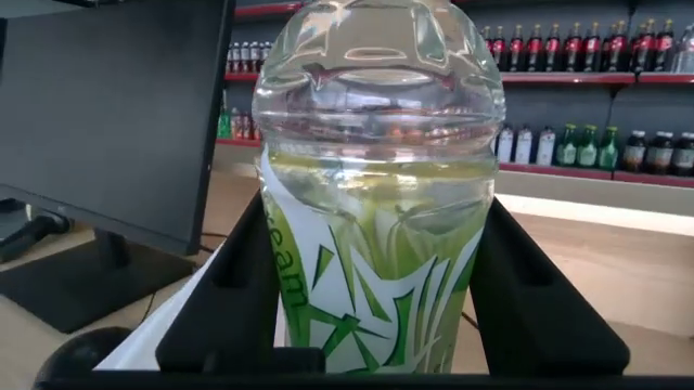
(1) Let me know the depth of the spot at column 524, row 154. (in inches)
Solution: 67.2in.
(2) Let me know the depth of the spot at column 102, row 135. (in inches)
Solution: 14.2in.
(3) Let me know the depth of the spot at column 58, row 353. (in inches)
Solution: 12.4in.
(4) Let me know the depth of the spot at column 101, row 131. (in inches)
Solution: 14.3in.
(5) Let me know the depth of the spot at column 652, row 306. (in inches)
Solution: 15.5in.
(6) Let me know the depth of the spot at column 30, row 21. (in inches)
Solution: 18.8in.
